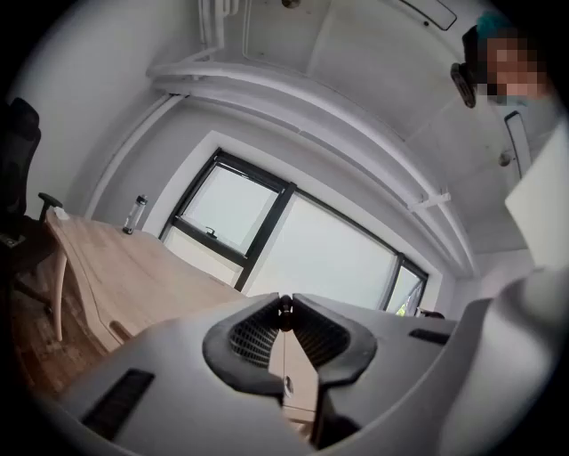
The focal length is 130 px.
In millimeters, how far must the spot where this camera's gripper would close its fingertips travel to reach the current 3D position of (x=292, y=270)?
1246

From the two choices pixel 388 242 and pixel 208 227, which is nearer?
pixel 208 227

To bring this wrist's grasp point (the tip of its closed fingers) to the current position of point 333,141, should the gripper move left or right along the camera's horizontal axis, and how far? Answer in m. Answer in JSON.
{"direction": "right", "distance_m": 0.374}

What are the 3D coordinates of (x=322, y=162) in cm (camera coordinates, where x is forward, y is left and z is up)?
(115.5, -35.8, 60.8)

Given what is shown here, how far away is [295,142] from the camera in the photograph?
114.4 centimetres

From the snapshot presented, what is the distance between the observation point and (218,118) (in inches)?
42.84

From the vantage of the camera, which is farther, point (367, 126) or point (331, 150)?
point (331, 150)

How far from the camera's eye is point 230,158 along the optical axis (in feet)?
4.42

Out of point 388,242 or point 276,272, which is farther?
point 388,242

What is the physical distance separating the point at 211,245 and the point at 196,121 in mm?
1323

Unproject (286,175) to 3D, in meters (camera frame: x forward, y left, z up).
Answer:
(1.271, -0.028, 0.520)

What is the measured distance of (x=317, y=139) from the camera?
0.97 meters

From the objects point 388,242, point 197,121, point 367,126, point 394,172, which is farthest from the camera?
point 388,242

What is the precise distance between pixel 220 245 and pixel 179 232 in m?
0.49

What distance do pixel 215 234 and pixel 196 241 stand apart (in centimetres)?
21.0

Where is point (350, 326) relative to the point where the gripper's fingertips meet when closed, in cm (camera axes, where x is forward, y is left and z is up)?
(-6.2, -2.2, 1.0)

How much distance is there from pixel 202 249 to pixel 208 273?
0.45 meters

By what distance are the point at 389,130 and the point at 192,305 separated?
1.53m

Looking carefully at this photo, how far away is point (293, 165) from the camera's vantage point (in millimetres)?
1103

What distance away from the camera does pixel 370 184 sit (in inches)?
45.22

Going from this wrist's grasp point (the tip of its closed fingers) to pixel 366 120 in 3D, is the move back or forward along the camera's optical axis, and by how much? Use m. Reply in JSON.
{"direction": "forward", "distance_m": 0.572}

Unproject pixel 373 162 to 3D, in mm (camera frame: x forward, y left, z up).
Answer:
(874, -703, 510)

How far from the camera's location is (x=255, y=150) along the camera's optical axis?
1125 mm

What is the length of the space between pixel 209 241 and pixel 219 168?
0.81 metres

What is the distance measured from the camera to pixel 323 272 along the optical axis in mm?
1335

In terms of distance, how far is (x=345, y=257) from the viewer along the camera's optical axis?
1.40 m

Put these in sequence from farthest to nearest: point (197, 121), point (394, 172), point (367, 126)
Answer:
point (197, 121)
point (394, 172)
point (367, 126)
